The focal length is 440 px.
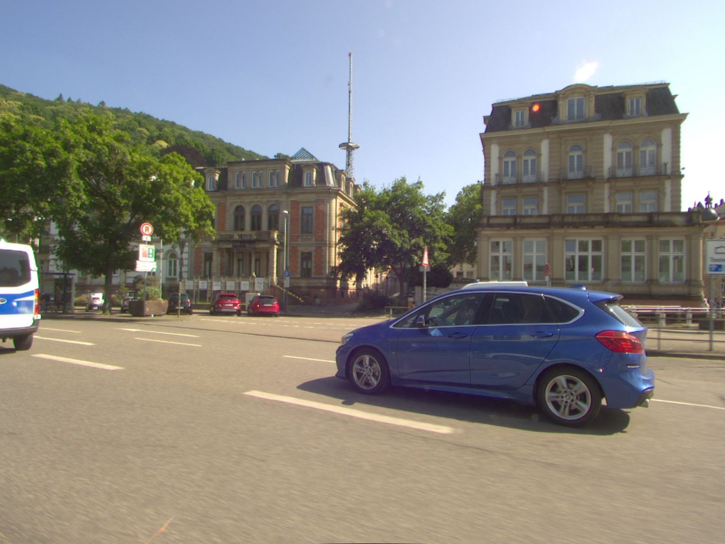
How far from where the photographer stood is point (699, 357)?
11966 mm

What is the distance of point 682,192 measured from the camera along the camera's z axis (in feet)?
114

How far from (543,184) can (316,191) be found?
2019 centimetres

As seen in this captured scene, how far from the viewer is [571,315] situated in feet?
16.4

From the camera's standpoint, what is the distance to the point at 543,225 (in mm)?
31940

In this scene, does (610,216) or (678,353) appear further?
(610,216)

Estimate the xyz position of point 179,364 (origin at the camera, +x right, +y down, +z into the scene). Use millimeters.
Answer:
(-3571, 1734, 8721)

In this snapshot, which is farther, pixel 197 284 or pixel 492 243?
pixel 197 284

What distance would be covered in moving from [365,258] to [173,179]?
1496 cm

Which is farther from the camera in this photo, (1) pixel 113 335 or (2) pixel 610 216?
(2) pixel 610 216

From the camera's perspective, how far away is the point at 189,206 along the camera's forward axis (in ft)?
76.9

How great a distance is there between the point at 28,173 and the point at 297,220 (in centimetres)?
2436

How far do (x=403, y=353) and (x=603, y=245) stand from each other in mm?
30051

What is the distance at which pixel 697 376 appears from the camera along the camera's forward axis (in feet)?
31.6

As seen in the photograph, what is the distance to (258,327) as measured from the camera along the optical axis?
58.9 feet

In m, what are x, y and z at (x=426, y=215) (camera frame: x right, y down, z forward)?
(4.82, -4.06, 33.51)

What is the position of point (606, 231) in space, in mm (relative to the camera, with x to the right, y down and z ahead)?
(16927, -2664, 30637)

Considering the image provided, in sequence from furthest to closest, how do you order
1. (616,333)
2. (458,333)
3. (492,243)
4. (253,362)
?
(492,243) → (253,362) → (458,333) → (616,333)

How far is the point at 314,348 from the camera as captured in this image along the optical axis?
12132 mm

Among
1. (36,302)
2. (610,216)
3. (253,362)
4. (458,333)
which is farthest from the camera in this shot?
(610,216)

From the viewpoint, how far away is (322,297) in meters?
41.6

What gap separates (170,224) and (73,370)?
16.3 metres

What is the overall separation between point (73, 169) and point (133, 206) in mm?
3109
